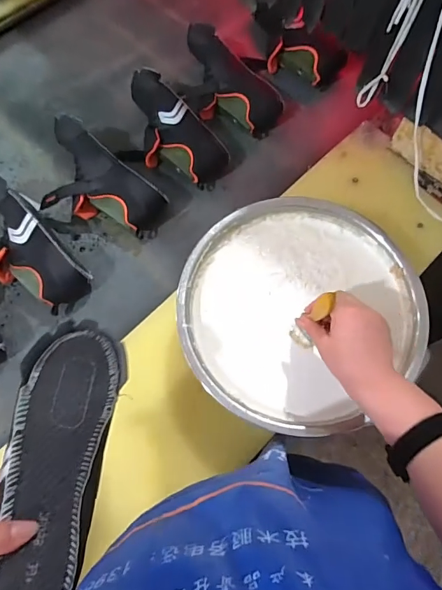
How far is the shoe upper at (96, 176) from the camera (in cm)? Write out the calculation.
Edges: (44, 196), (156, 229)
Real span: about 21.3 cm
Apparent span = sqrt((156 - 44)^2 + (229 - 196)^2) = 117 px
Focal length: about 400 px
Distance = focal length * real span / apparent span = 400 * 21.3 / 117 = 72.8 cm
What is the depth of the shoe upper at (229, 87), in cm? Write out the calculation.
Edges: (187, 33), (277, 123)
Real span: about 26.5 cm
Apparent span = sqrt((277 - 187)^2 + (123 - 33)^2) = 127 px
Distance = focal length * real span / apparent span = 400 * 26.5 / 127 = 83.5 cm
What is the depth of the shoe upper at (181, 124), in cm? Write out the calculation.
Edges: (133, 75), (223, 174)
Real span: about 26.5 cm
Apparent span = sqrt((223 - 133)^2 + (174 - 75)^2) = 134 px
Distance = focal length * real span / apparent span = 400 * 26.5 / 134 = 79.1 cm
